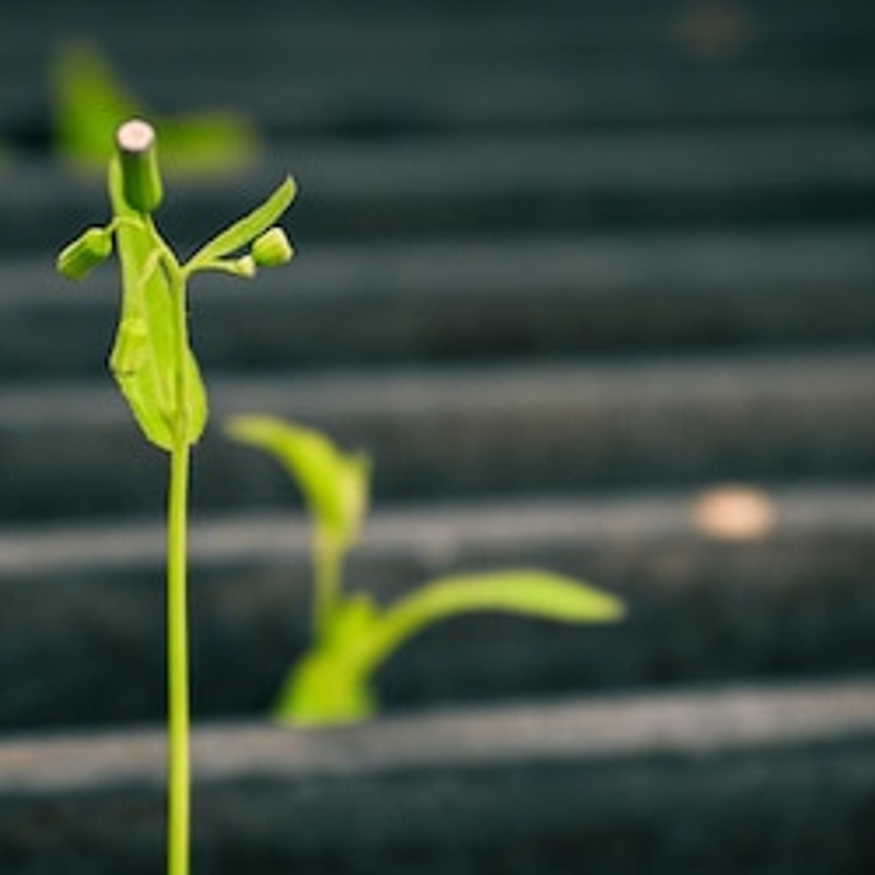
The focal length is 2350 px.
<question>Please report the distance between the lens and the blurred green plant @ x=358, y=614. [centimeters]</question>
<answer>39.4 centimeters.</answer>
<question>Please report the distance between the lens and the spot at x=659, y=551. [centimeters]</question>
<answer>43.5 centimeters.</answer>
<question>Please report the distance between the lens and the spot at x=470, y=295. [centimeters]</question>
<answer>53.2 centimeters.</answer>
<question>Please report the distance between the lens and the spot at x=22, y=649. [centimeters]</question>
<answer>41.8 centimeters.</answer>
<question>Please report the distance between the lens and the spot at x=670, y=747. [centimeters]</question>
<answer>37.9 centimeters.</answer>
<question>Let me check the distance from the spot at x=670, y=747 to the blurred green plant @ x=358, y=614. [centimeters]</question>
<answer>5.7 centimeters.</answer>
